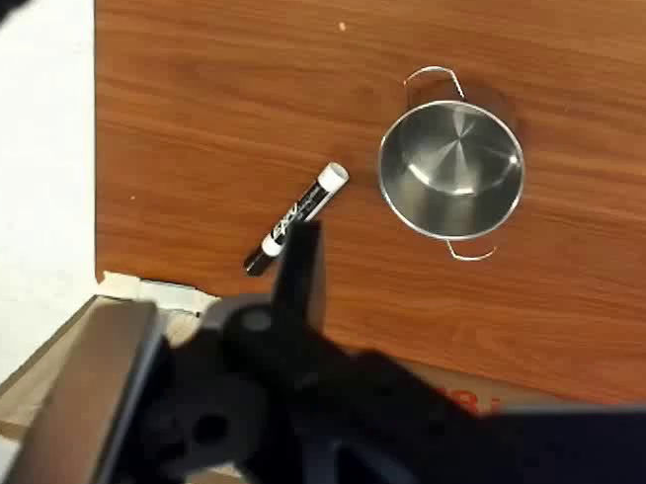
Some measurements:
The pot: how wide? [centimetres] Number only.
10.1
